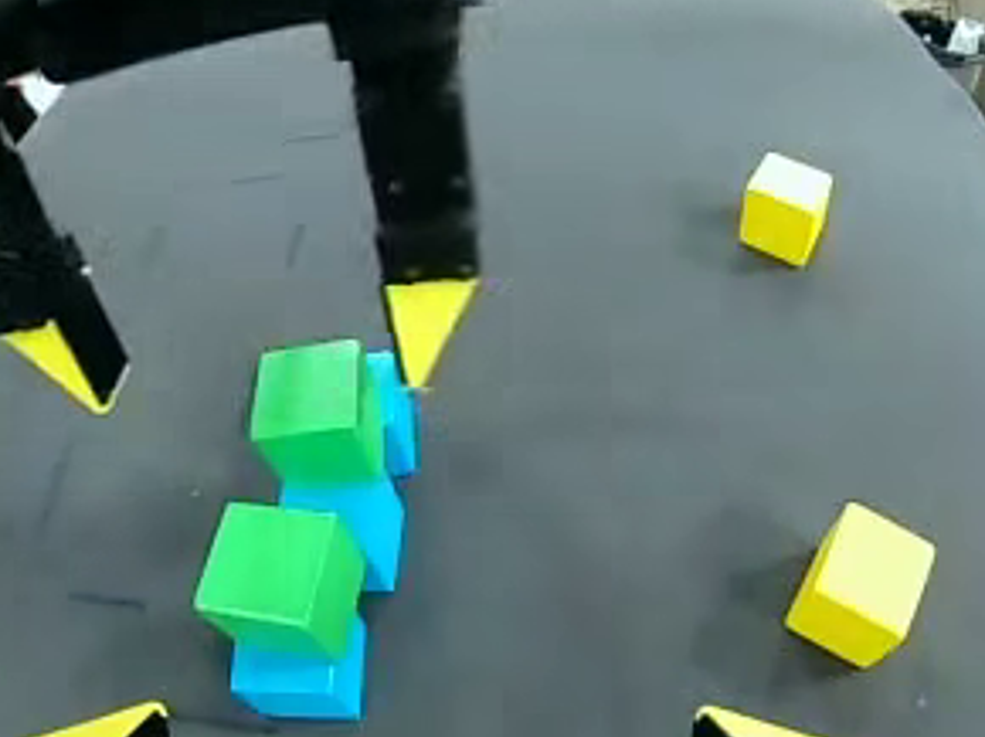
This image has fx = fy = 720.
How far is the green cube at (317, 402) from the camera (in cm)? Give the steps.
True span ≈ 3.9 cm
Endpoints: (317, 344), (317, 483)
Apparent span = 483 - 344 = 139 px
Depth = focal length * true span / apparent span = 720 * 3.9 / 139 = 20.2 cm
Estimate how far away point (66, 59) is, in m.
0.100
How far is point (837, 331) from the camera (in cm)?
23.9
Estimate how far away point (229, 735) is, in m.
0.204
